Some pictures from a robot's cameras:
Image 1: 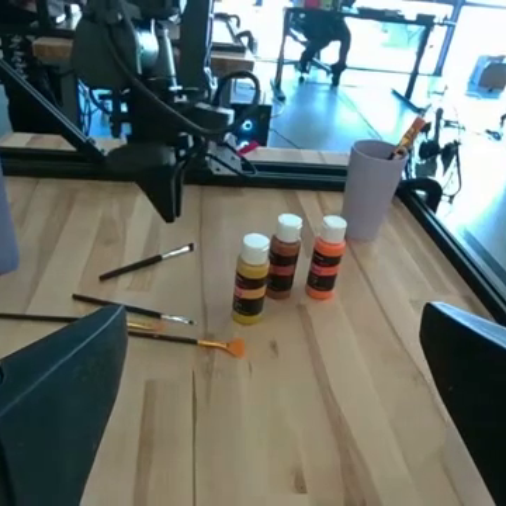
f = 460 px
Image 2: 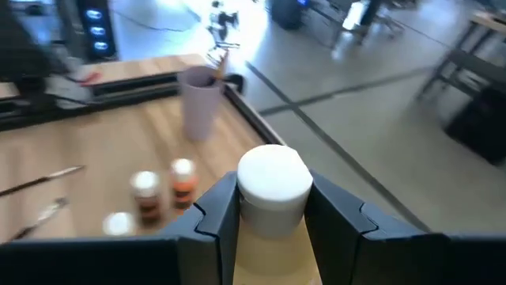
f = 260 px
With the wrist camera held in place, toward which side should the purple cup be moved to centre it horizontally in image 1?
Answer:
Left.
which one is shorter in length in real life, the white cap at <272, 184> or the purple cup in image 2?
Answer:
The white cap.
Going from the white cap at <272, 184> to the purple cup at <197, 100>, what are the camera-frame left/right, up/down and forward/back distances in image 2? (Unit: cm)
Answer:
Left by 10.0 centimetres, up by 8.4 centimetres and forward by 35.7 centimetres.
